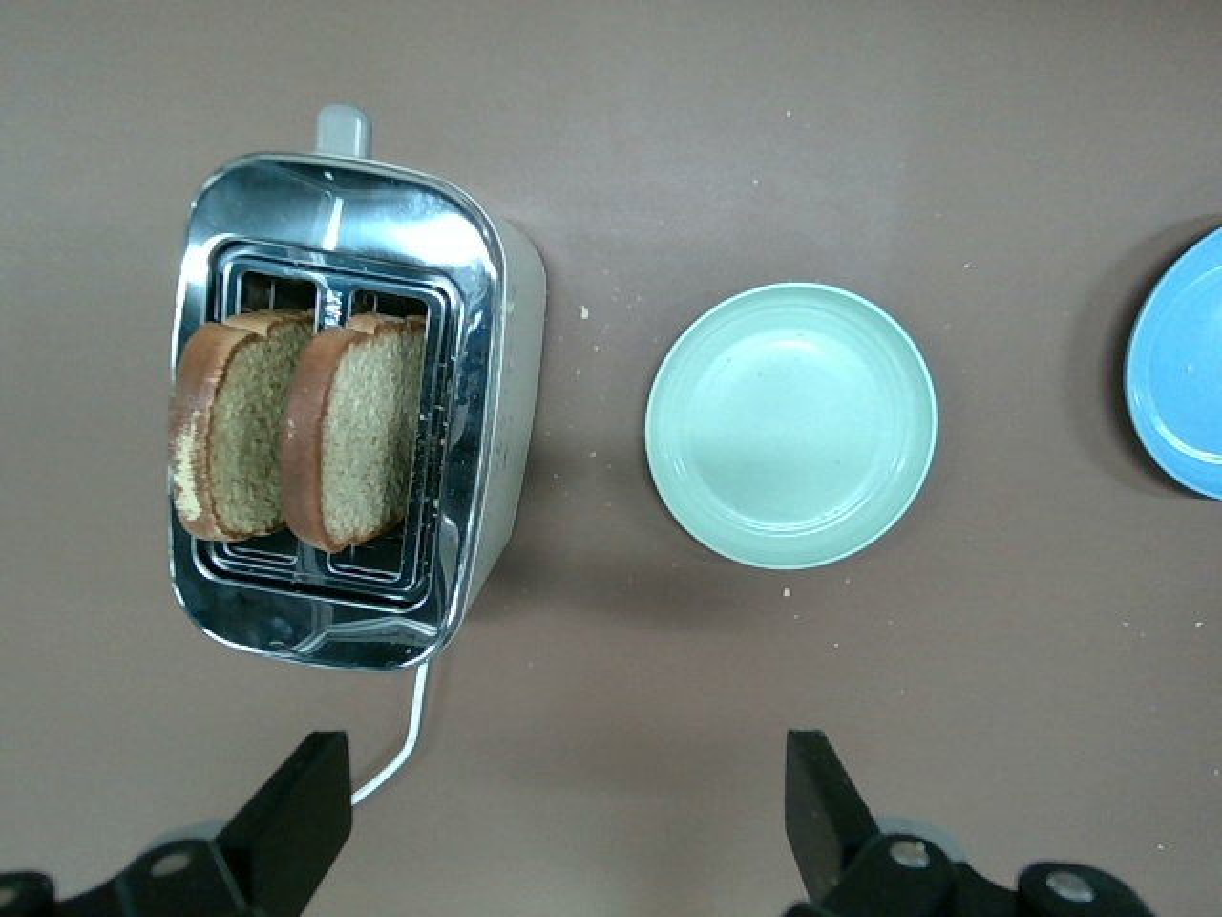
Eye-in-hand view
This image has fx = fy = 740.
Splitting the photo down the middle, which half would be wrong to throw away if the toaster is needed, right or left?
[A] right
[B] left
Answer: [B] left
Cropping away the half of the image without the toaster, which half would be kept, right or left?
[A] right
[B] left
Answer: [B] left
